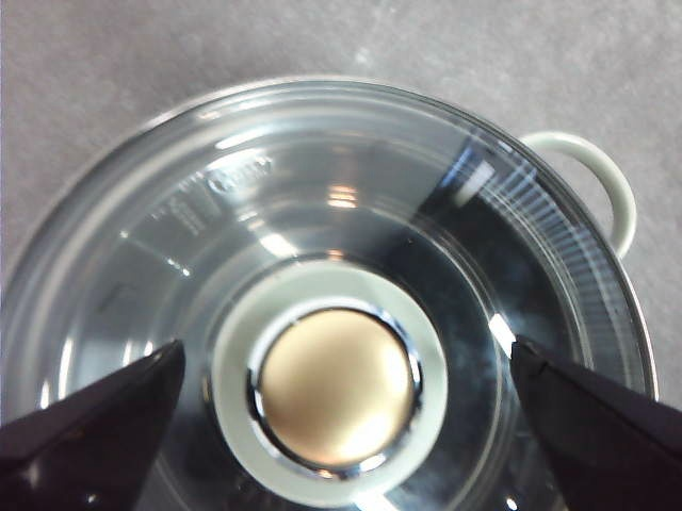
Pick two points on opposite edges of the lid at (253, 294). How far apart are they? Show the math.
True size ~ 23.2 cm
Opposite edges: (7, 294), (632, 294)
Apparent size = 632 - 7 = 625 px
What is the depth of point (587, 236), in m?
0.19
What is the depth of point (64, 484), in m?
0.08
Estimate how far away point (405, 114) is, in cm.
20.6
